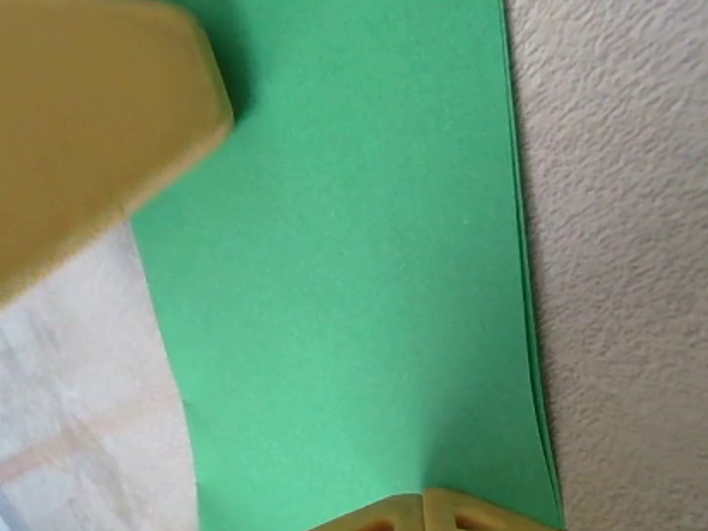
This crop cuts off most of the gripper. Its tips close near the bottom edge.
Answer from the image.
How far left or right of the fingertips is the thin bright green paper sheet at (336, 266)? My estimate is 13 millimetres to the left.
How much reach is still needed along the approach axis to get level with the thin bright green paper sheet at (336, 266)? Looks like 10 millimetres.
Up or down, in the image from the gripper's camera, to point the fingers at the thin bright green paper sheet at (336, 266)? Move up in the image.
